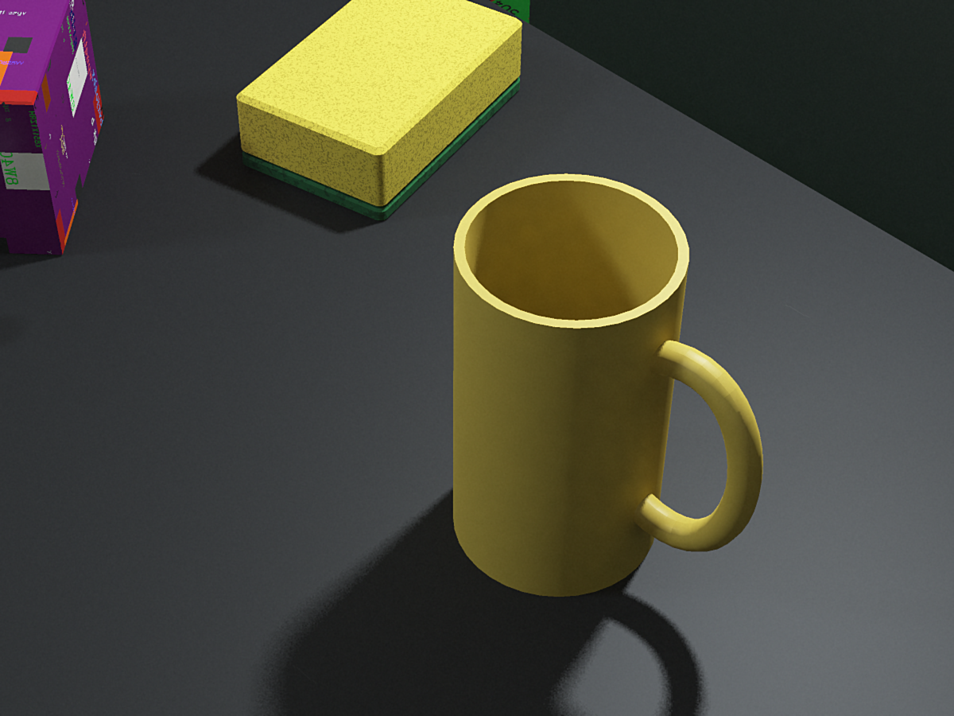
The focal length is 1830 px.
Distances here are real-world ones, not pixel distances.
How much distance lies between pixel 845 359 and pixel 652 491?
0.405 feet

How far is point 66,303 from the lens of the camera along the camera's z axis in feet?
2.171

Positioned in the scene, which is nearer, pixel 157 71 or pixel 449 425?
pixel 449 425

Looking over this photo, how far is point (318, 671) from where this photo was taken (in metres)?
0.547

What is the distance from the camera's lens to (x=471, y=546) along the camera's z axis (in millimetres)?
573

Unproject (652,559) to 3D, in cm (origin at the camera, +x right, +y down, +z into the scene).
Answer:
(5.5, 6.4, 57.9)

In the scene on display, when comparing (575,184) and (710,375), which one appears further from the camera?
(575,184)

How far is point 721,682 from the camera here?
54.5 cm

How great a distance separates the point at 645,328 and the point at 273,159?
253mm

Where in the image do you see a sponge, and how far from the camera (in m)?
(379,99), 0.695 m

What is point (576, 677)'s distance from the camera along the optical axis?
546 mm

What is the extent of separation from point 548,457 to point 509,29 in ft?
0.854

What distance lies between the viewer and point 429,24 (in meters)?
0.731

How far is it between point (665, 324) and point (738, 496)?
54 millimetres

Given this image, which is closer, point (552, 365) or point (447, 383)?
point (552, 365)

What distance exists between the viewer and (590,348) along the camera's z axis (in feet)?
1.620

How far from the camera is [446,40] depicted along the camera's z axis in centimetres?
72.3

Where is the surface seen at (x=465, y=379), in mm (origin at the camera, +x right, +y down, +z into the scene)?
(-3, 6, 527)
